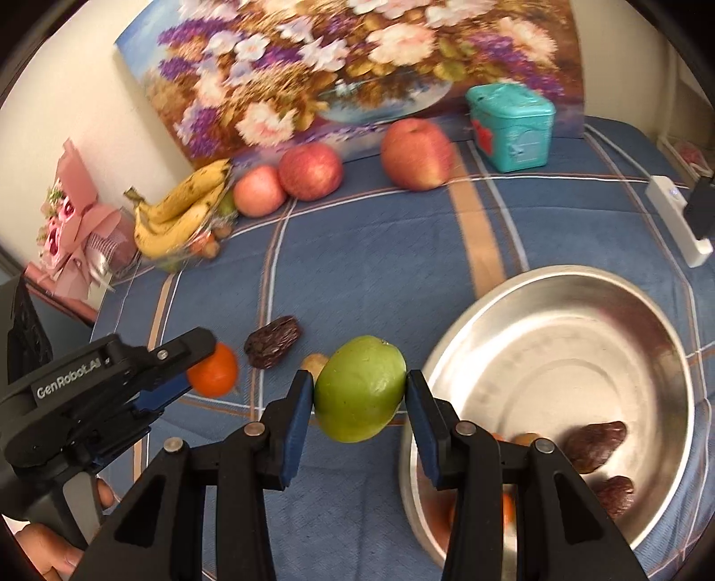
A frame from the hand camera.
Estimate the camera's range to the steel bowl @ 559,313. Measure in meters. 0.164 m.
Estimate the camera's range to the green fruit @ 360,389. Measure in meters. 0.104 m.
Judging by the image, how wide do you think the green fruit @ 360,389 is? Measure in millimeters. 36 mm.
